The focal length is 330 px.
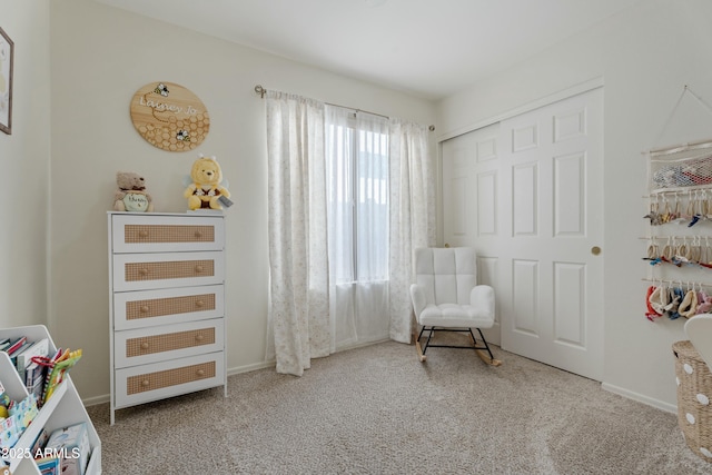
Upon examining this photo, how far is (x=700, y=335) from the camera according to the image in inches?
47.8

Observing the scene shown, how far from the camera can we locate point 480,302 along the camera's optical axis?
282 centimetres

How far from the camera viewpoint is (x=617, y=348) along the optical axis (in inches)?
86.2

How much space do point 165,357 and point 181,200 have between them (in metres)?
1.07

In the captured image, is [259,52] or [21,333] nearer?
[21,333]

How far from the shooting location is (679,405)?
5.58 feet

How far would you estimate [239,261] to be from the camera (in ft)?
8.44

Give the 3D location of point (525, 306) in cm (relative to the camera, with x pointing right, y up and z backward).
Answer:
(148, -60, -285)

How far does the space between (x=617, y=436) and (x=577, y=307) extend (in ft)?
3.18

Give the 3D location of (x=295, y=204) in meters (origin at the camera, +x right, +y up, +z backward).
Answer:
(-0.50, 0.28, -2.71)

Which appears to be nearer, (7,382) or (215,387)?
(7,382)

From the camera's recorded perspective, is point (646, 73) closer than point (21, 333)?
No

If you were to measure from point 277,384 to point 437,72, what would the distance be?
297 cm

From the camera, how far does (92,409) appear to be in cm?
201

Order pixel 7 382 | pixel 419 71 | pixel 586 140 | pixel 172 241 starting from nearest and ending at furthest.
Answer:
1. pixel 7 382
2. pixel 172 241
3. pixel 586 140
4. pixel 419 71

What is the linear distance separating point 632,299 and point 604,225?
513 mm

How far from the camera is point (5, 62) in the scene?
141cm

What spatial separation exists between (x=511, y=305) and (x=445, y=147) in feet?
5.91

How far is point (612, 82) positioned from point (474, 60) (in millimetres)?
1048

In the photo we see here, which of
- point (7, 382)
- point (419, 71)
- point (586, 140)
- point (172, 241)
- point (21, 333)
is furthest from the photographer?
point (419, 71)

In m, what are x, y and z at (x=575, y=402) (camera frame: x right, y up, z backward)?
(1.39, -1.04, -2.07)

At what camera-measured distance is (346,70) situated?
2955mm

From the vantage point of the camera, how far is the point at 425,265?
3160 mm
